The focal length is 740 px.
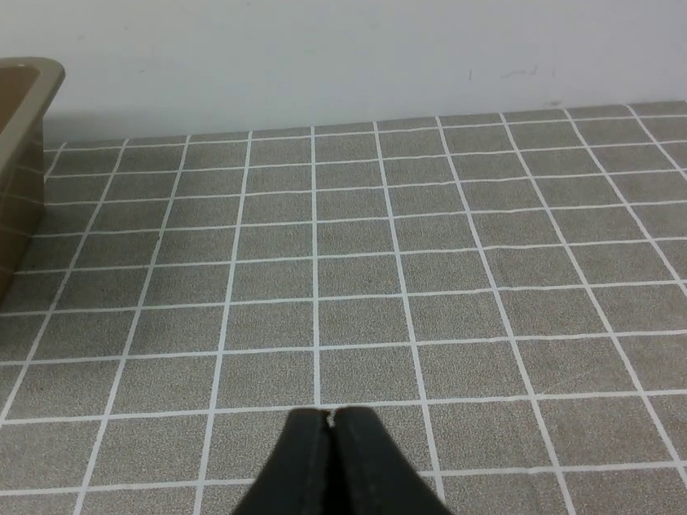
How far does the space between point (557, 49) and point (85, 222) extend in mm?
365

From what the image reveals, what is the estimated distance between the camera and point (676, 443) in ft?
1.032

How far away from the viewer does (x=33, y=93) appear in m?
0.417

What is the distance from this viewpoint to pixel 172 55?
55.1cm

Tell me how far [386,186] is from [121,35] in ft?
0.743

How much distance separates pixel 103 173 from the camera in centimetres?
53.3

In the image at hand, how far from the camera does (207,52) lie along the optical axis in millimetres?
551

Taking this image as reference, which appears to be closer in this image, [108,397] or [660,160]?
[108,397]

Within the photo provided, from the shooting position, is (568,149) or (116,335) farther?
(568,149)

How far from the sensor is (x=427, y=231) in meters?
0.452

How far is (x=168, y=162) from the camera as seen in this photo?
1.783ft

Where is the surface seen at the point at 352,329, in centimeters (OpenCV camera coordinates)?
(0.5, 3.7, 37.9)

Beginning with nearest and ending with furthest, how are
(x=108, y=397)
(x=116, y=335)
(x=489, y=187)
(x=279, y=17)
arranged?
(x=108, y=397) → (x=116, y=335) → (x=489, y=187) → (x=279, y=17)

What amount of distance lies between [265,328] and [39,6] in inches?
12.31

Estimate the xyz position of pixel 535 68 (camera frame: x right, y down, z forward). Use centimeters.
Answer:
(14.5, -14.3, 57.3)

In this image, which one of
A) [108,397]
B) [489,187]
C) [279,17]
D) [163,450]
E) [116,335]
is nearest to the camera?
[163,450]

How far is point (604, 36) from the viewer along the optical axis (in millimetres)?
561

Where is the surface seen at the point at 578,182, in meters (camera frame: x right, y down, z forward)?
(0.154, -0.049, 0.496)

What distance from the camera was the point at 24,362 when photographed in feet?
1.201

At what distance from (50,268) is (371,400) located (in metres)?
0.218

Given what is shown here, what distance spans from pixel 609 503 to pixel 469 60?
367 millimetres

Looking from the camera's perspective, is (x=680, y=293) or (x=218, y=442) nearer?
(x=218, y=442)

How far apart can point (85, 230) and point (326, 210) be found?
0.511ft
